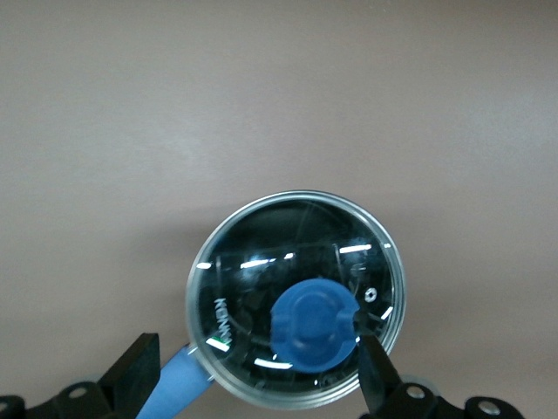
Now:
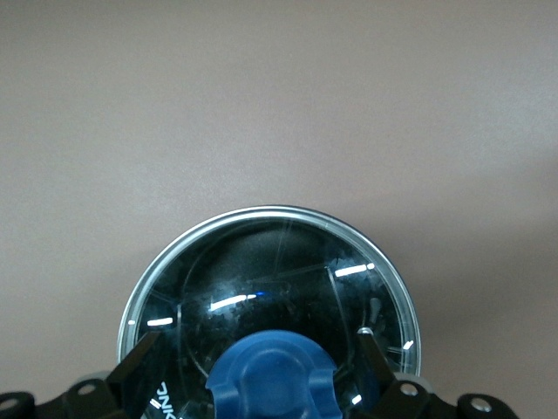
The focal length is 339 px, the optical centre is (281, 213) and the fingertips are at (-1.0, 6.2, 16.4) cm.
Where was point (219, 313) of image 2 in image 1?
[256, 269]
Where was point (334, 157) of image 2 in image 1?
[354, 156]
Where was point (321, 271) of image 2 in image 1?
[329, 247]
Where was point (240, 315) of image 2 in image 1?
[270, 272]
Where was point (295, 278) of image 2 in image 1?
[308, 250]
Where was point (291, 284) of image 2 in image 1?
[305, 254]
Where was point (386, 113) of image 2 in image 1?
[400, 126]
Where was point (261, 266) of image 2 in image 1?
[286, 237]
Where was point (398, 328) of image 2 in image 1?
[391, 295]
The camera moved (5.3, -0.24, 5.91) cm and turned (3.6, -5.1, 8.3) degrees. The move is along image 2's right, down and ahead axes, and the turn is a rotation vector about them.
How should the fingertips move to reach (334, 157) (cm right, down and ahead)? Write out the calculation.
Same point in image 1: (354, 156)
Lens distortion: small
Without the rotation = (354, 156) rotated by (-3.6, 5.1, -8.3) degrees = (378, 164)
Shift in x = 378 − 334 = 44 px
Pixels from centre = 378 − 281 = 97 px
Depth = (focal length × move right − pixels from centre × move ahead) / shift = (339 × 5.3 − 97 × 5.91) / 44 = (1796.7 − 573.27) / 44 = 1223.43 / 44 = 27.8 cm
Right of the camera = (x − centre x) × depth / focal length = (334 − 281) × 27.8 / 339 = 4.3 cm
Down from the camera = (y − centre y) × depth / focal length = (157 − 213) × 27.8 / 339 = -4.6 cm
Offset = (right, down, depth) − fingertips = (4.3, -4.6, 27.8) − (-1.0, 6.2, 16.4) = (5.3, -10.8, 11.4) cm
Between the fingers? no
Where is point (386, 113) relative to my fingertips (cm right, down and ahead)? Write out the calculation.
Same point in image 1: (400, 126)
Lens distortion: small
Without the rotation = (400, 126) rotated by (-3.6, 5.1, -8.3) degrees = (420, 127)
Shift in x = 420 − 386 = 34 px
Pixels from centre = 420 − 281 = 139 px
Depth = (focal length × move right − pixels from centre × move ahead) / shift = (339 × 5.3 − 139 × 5.91) / 34 = (1796.7 − 821.49) / 34 = 975.21 / 34 = 28.7 cm
Right of the camera = (x − centre x) × depth / focal length = (386 − 281) × 28.7 / 339 = 8.9 cm
Down from the camera = (y − centre y) × depth / focal length = (113 − 213) × 28.7 / 339 = -8.5 cm
Offset = (right, down, depth) − fingertips = (8.9, -8.5, 28.7) − (-1.0, 6.2, 16.4) = (9.9, -14.7, 12.3) cm
Between the fingers? no
